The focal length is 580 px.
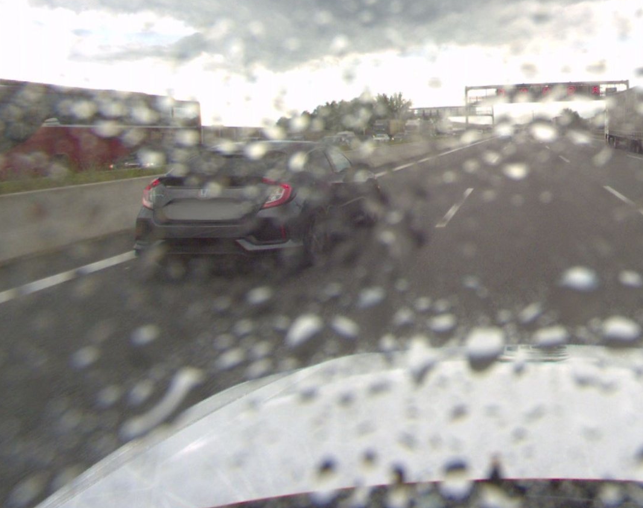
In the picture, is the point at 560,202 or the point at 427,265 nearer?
the point at 427,265

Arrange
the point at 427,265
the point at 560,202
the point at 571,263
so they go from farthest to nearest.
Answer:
the point at 560,202 > the point at 427,265 > the point at 571,263

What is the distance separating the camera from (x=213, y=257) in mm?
5121

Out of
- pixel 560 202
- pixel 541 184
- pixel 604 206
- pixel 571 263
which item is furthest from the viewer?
pixel 541 184

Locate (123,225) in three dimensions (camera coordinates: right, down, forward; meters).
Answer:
(-1.36, -0.25, 5.02)

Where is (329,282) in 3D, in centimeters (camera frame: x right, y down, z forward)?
(13, 28, 652)

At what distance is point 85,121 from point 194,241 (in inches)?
884

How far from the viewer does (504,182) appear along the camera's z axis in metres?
16.1

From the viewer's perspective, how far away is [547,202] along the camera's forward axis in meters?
11.3

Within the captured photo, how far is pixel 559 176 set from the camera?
1715 centimetres

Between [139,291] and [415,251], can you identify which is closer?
[139,291]

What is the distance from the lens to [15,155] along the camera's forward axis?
2252 centimetres

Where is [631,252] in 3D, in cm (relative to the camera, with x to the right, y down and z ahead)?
(368, 10, 657)

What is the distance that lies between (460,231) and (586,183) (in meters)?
7.81

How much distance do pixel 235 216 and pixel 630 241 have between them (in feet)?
16.7

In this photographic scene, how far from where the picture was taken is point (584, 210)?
993 centimetres

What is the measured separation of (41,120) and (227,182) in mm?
21911

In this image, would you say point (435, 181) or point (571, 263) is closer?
point (571, 263)

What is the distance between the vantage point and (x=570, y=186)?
46.7 ft

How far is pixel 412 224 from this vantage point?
9.68 meters

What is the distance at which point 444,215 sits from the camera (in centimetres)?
1031

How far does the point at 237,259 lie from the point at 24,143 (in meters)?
20.5

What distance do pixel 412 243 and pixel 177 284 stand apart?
3780 millimetres
